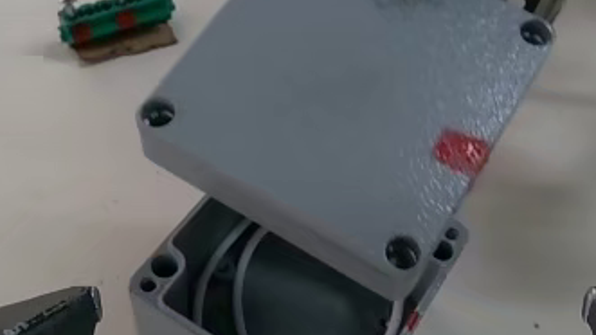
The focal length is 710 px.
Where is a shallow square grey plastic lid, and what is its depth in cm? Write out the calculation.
Position in the image: (339, 105)
Opposite edges: (216, 16), (480, 169)
Span in the image = √((480 − 216)² + (169 − 16)²) = 305 px
Real span ≈ 7.0 cm
Depth = focal length × real span ÷ span in the image = 710 × 7.0 ÷ 305 = 16.3 cm
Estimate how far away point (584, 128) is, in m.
0.293
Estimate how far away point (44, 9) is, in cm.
29.2
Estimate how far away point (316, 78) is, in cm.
16.1
